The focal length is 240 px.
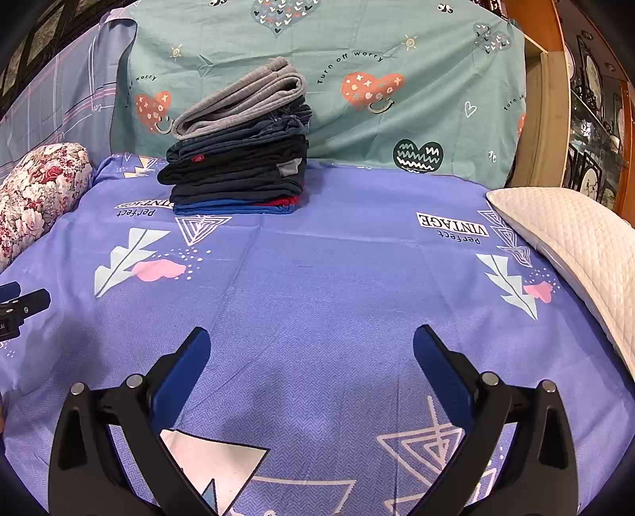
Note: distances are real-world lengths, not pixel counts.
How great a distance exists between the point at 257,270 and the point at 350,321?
0.423 feet

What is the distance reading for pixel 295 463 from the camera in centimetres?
12.0

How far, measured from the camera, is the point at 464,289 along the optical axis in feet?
0.95

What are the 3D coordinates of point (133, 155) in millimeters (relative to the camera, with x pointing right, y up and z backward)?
(-544, 312, -535)

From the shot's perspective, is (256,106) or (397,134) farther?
(397,134)

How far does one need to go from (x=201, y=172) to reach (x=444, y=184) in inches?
21.33

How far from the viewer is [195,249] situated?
32.6cm

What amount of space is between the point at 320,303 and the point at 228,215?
0.23 meters

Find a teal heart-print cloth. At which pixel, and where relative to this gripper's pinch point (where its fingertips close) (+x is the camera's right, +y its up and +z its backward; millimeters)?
[397,99], offset (212, 446, -373)

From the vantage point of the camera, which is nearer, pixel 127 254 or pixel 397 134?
pixel 127 254

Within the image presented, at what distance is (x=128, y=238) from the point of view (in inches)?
13.02

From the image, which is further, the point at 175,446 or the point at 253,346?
the point at 253,346

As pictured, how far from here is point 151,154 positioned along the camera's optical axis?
59.1cm

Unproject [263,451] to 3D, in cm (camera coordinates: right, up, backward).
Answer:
(-3.5, -13.1, -12.6)

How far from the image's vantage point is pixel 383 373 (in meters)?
0.19

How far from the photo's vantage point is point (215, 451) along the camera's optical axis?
0.12m

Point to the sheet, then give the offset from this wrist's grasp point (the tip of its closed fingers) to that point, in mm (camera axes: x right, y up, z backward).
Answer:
[349,278], offset (42, 13, -166)

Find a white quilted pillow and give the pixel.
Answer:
[575, 245]

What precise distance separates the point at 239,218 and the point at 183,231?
0.10 metres

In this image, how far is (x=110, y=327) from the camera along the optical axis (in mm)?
192
